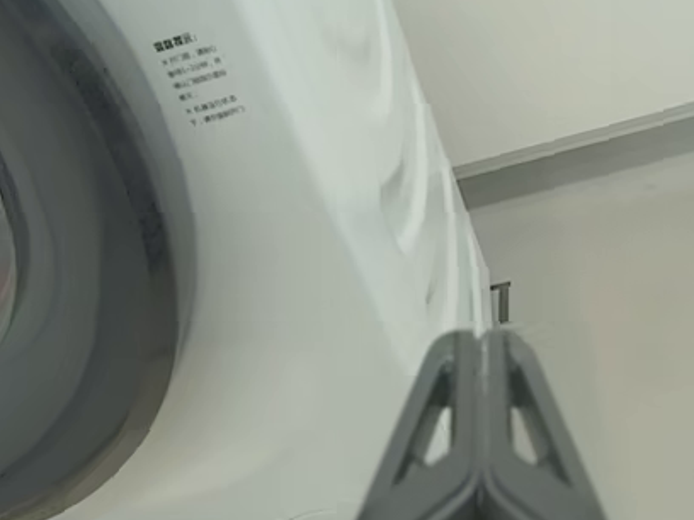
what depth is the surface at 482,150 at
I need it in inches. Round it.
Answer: 42 in
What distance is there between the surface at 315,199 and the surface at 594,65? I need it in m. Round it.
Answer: 0.66 m
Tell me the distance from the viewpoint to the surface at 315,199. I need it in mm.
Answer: 466 mm
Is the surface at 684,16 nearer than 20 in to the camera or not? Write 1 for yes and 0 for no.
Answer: 0
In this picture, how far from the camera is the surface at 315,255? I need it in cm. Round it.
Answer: 48 cm
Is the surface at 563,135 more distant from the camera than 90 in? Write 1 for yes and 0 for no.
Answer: 0
